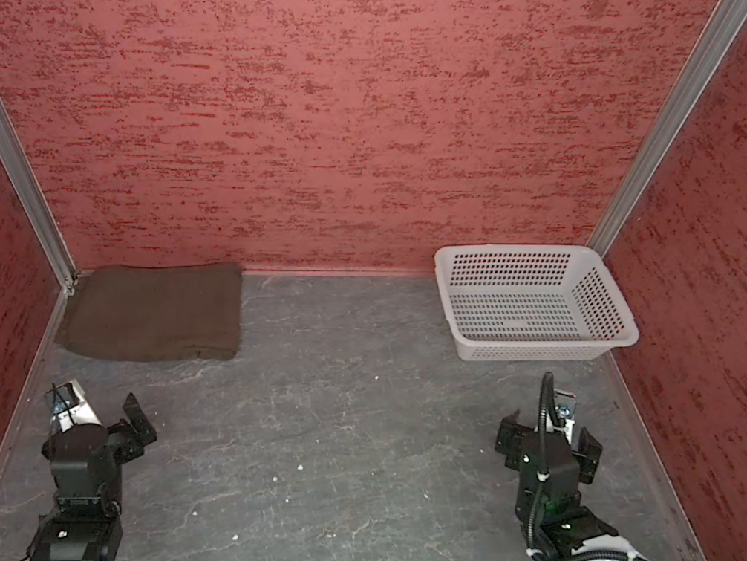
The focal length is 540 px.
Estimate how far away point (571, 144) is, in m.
1.018
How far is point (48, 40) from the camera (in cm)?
87.1
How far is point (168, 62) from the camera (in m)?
0.889
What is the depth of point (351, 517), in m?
0.886
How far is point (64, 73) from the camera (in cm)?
91.6
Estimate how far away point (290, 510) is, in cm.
89.4
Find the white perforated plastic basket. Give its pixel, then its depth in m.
(560, 302), 1.181 m
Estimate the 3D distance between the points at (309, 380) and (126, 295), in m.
0.467
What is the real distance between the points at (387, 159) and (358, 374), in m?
0.420
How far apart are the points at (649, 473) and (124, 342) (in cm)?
101.5
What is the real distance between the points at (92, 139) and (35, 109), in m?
0.104
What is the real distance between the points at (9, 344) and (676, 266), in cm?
125.5
